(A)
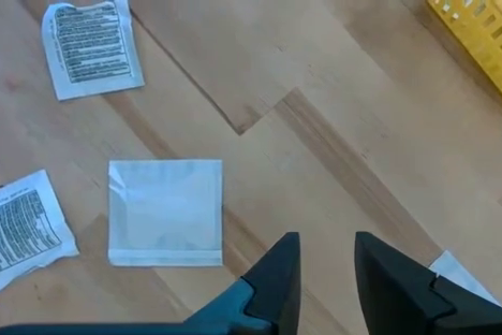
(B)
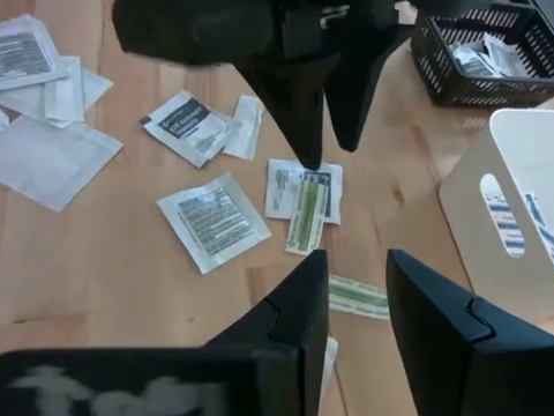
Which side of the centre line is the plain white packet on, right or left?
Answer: Left.
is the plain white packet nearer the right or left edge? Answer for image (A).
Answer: Left.
